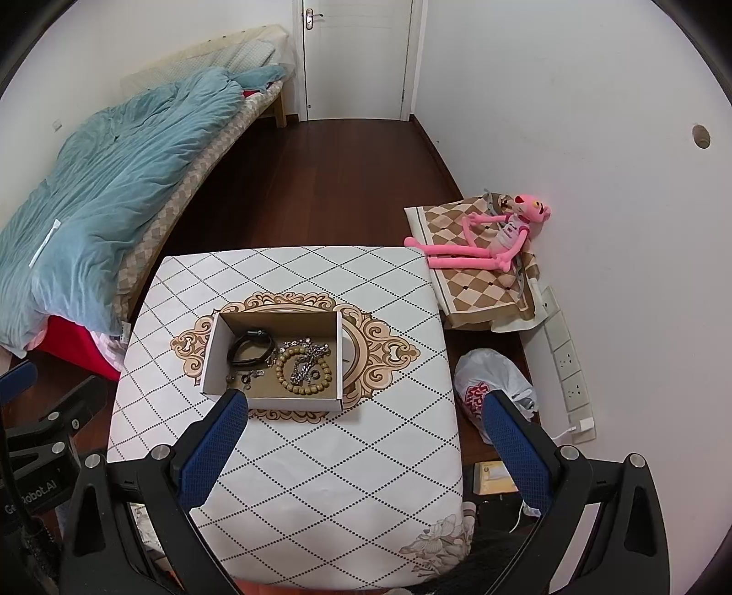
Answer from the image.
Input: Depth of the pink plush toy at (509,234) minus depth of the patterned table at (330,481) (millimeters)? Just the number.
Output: 413
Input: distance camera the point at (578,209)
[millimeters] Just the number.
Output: 521
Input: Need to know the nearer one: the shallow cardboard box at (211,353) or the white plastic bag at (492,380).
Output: shallow cardboard box
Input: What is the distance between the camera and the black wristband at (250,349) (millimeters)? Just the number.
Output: 412
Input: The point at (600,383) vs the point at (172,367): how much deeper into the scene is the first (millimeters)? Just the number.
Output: 83
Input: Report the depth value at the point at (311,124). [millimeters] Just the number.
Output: 1940
